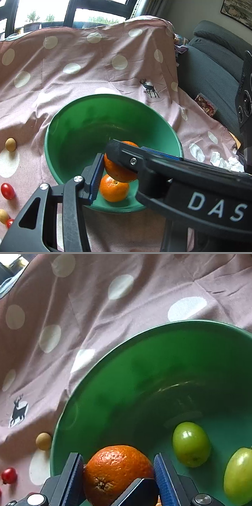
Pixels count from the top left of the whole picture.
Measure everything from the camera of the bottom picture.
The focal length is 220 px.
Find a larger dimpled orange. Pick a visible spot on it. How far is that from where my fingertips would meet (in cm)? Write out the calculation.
Where the fingertips would meet: at (120, 462), depth ≈ 12.9 cm
Larger dimpled orange: at (109, 471), depth ≈ 10.7 cm
Ahead = object depth - fingertip depth = 10.7 - 12.9 = -2.2 cm
Right of the fingertips ≈ -0.6 cm
Down from the fingertips ≈ -0.1 cm
Total distance = √(ahead² + right² + down²) = √((-2.2)² + (-0.6)² + (-0.1)²) = 2.3 cm
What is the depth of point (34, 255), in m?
0.987
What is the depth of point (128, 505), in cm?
9.0
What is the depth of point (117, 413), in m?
0.253
